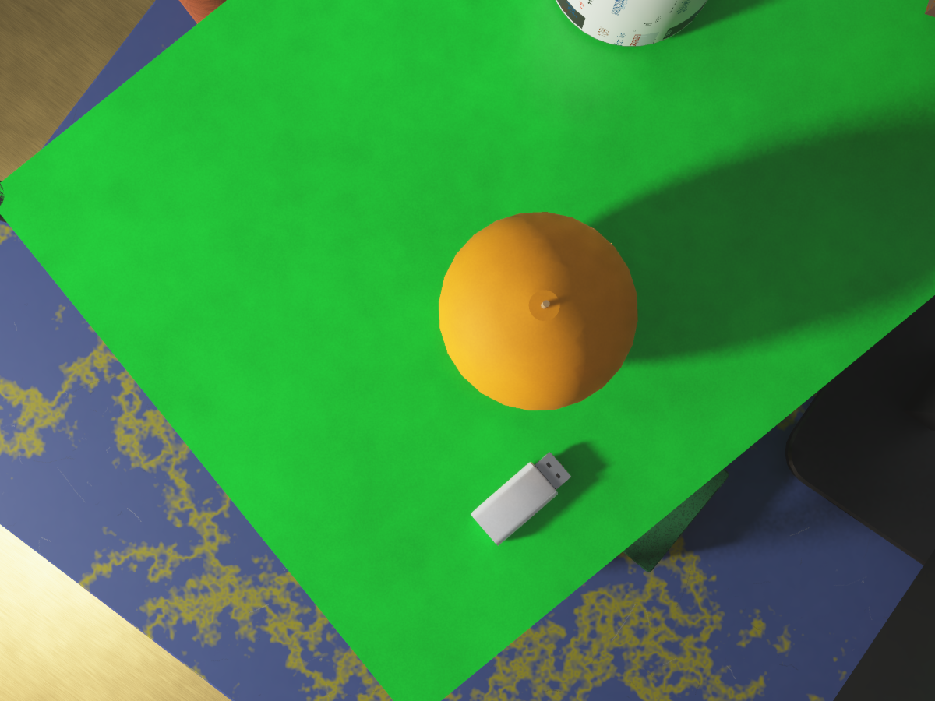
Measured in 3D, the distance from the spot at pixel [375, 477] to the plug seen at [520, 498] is 6.4cm.
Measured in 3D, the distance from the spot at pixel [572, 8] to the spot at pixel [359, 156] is 11.1cm.
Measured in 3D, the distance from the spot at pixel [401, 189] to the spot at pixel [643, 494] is 17.0cm.
